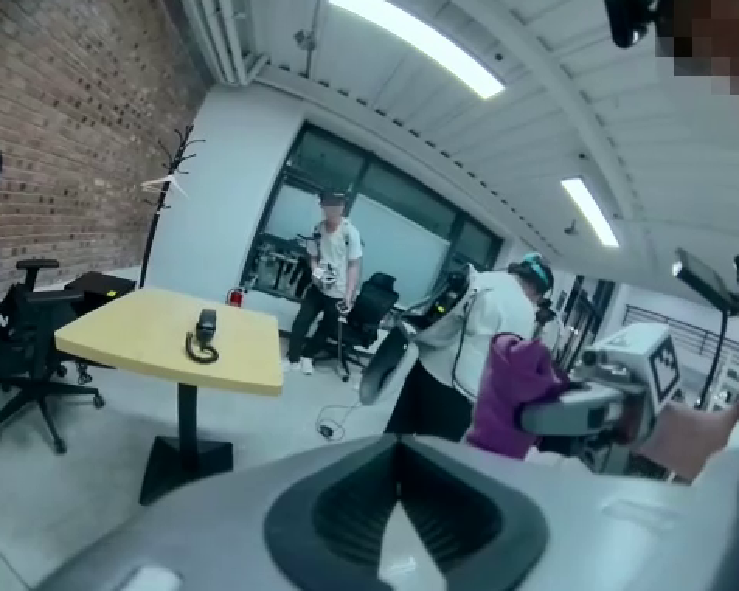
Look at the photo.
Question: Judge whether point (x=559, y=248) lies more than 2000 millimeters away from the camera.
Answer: Yes.

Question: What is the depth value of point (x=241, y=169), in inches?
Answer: Somewhere near 91.6 inches.

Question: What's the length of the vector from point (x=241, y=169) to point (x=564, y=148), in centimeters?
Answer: Approximately 323.8 centimeters.

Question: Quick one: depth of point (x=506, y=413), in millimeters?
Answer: The camera is 186 millimeters from point (x=506, y=413).

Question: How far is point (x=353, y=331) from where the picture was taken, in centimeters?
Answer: It's about 236.5 centimeters away.

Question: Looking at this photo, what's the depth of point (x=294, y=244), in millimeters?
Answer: Estimated at 2925 millimeters.

